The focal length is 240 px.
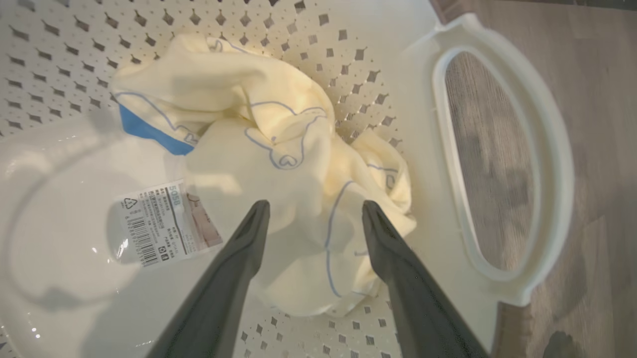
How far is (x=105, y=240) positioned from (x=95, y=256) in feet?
0.041

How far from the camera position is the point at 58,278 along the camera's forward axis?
0.157 m

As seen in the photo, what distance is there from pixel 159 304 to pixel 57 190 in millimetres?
108

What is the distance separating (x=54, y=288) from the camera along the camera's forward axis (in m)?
0.156

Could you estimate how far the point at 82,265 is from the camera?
163 mm

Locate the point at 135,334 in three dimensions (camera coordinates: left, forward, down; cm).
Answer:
(13.4, 17.2, 11.8)

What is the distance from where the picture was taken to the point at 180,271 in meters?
0.187

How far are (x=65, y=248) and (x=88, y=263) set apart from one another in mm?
18

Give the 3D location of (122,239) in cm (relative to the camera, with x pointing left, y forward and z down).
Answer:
(14.5, 17.6, 4.9)

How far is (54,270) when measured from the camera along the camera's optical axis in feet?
0.514

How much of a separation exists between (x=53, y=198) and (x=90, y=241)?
0.039 meters

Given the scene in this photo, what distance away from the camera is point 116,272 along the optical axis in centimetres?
17.1

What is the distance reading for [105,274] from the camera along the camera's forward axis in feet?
0.552

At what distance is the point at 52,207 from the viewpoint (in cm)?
15.8

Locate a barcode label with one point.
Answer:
(164,224)
